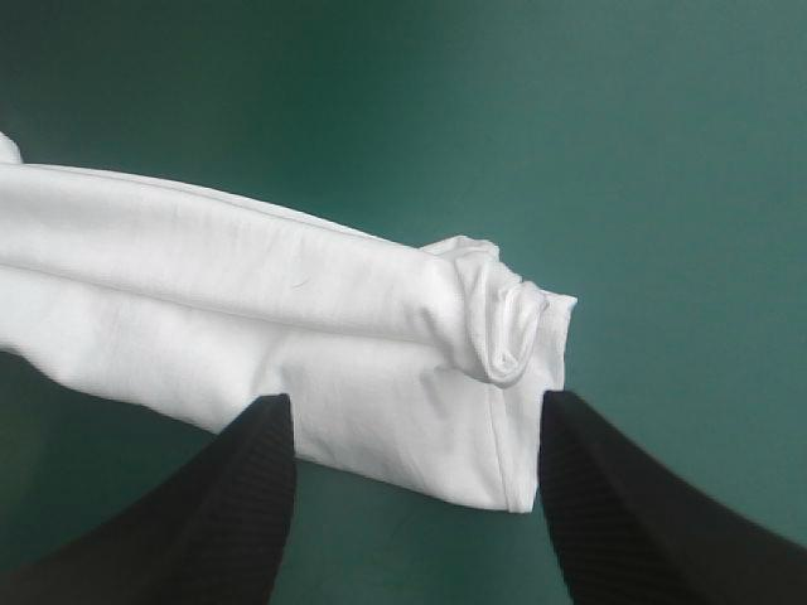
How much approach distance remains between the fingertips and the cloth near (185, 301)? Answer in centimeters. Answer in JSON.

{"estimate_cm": 19.6}

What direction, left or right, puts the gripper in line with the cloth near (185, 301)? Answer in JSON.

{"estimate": "left"}

